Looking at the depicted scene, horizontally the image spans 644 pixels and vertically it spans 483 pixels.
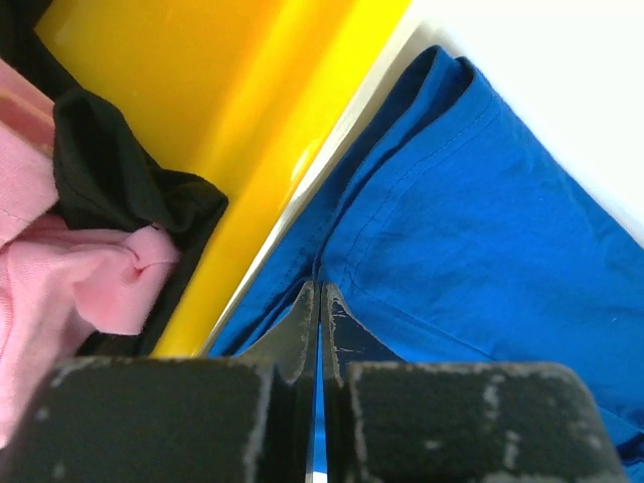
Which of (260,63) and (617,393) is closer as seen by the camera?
(260,63)

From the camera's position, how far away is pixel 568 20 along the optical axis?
0.17 metres

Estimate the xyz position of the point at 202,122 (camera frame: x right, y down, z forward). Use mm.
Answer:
(-44, -42, 140)

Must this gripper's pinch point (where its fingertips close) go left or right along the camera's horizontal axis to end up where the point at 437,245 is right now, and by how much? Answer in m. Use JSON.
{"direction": "right", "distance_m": 0.058}

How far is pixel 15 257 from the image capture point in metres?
0.10

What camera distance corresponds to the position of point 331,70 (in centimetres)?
8.9

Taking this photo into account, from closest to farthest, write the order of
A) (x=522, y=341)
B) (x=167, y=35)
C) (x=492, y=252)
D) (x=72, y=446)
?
(x=72, y=446) < (x=167, y=35) < (x=492, y=252) < (x=522, y=341)

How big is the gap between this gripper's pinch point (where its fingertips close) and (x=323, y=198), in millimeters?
47

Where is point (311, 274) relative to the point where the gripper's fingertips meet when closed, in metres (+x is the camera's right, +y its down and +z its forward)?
(-0.006, -0.001, 0.040)

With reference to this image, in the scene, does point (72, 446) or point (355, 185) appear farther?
point (355, 185)

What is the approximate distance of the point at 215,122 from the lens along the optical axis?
0.14 m

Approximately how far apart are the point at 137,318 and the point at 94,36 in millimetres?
88

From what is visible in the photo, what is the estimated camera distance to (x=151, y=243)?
105mm

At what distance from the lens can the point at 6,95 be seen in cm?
10.5

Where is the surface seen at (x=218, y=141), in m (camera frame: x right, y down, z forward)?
(-0.039, -0.036, 0.143)

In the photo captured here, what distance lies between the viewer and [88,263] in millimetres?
106

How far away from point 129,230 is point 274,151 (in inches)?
1.98

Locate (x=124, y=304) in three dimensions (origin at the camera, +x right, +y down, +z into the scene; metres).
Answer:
(-0.053, 0.017, 0.103)

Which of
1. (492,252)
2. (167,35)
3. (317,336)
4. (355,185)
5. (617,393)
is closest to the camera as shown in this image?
(317,336)

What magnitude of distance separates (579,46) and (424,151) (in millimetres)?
82

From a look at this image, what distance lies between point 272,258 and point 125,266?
85 mm

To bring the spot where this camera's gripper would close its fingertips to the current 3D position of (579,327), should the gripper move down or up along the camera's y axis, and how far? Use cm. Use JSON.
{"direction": "down", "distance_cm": 4.3}

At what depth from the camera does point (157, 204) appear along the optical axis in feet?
0.31

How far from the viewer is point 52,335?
0.403ft

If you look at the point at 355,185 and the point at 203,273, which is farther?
the point at 355,185

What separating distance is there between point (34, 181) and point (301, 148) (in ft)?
0.22

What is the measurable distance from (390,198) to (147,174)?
0.11m
